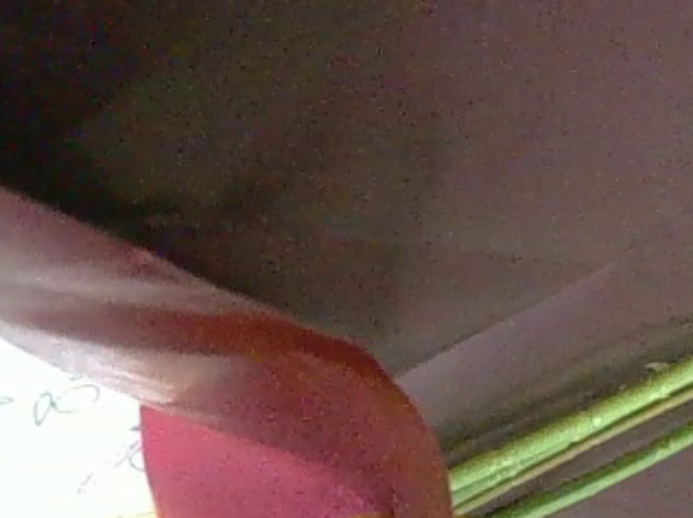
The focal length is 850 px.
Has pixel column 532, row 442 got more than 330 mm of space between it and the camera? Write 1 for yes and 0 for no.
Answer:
0
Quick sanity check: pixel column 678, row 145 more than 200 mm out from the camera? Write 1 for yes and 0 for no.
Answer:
0
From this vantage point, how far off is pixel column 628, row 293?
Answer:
162 mm.
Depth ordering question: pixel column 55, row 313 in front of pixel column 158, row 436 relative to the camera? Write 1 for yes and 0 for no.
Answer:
1
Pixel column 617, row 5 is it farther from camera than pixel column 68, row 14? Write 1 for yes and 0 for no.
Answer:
1
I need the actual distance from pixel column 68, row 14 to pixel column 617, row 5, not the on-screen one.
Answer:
62 mm.
